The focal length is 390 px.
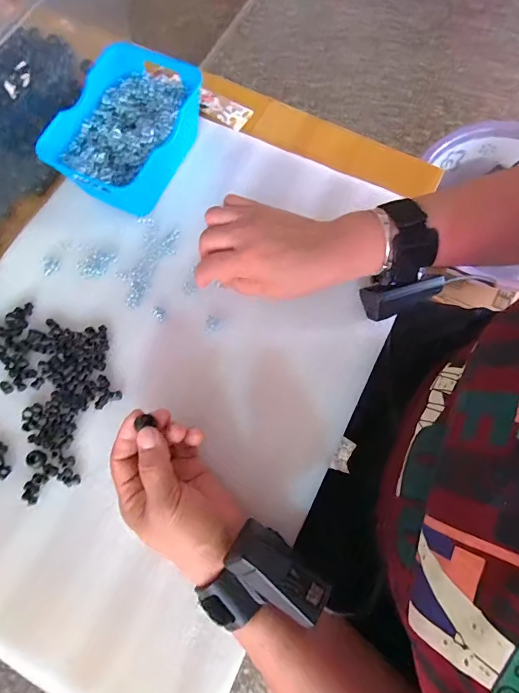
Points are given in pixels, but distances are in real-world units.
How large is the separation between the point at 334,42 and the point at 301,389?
1214 millimetres

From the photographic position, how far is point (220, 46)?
114.5 cm

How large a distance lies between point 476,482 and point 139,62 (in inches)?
18.27

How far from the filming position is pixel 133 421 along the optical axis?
29.9cm

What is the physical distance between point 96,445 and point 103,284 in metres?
0.153

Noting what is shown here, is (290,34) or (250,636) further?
(290,34)

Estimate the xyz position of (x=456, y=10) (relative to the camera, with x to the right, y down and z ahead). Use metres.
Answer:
(0.586, -1.001, 1.171)

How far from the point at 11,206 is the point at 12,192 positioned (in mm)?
16

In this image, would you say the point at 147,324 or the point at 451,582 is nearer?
the point at 451,582

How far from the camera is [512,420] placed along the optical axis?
18.5cm

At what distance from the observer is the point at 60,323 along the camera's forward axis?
1.231 ft

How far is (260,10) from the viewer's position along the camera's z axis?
1.218 metres

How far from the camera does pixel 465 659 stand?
6.49 inches

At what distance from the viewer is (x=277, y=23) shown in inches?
46.10

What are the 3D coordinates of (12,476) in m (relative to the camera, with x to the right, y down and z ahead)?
(-0.212, 0.111, 0.337)

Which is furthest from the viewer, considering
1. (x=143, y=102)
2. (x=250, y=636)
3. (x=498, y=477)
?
(x=143, y=102)

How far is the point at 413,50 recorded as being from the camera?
113.6cm

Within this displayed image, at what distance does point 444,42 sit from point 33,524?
1497 mm

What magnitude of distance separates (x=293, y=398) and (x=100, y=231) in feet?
0.843

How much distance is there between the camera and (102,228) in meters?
0.402

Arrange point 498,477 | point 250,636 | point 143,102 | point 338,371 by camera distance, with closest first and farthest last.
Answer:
point 498,477 → point 250,636 → point 338,371 → point 143,102

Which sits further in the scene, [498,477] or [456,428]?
[456,428]

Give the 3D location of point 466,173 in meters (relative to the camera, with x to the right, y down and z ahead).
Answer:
(0.380, -0.316, 0.721)
